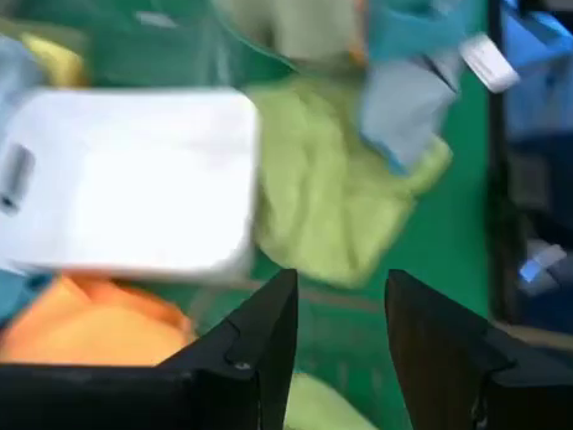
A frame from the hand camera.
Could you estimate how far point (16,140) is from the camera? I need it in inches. Roughly 12.4in from the viewpoint.
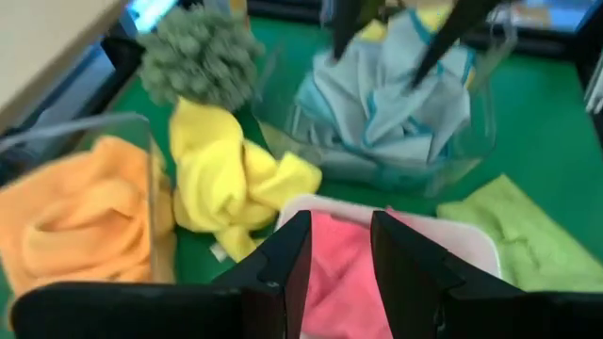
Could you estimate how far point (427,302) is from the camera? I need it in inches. Roughly 2.5in from the viewpoint.
